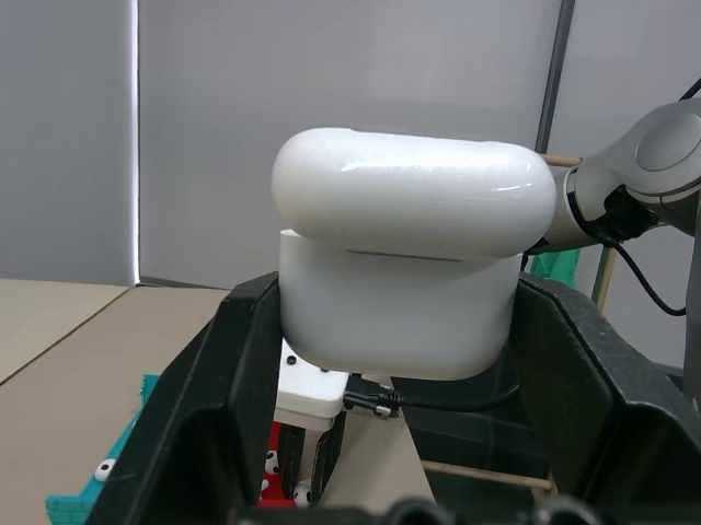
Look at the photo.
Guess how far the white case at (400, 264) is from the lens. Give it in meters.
Depth: 0.086 meters.
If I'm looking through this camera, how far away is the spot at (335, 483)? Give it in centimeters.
The depth is 31.2 centimeters.
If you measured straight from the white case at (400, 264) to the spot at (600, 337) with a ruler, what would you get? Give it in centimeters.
3.7 centimeters or so.
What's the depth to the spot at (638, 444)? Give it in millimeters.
60 millimeters from the camera.
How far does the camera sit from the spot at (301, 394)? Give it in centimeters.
It's roughly 26.2 centimeters from the lens.
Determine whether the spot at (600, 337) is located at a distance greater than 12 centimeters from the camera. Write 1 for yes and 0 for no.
0
